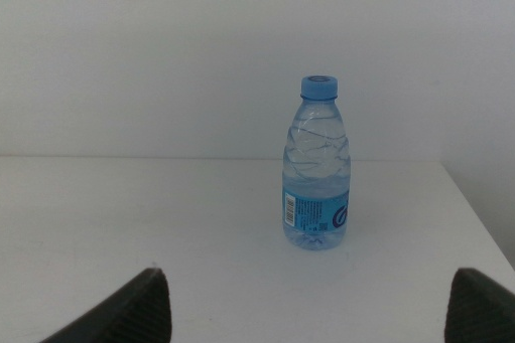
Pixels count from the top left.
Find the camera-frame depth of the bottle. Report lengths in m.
around 0.407 meters

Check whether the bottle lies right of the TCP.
yes

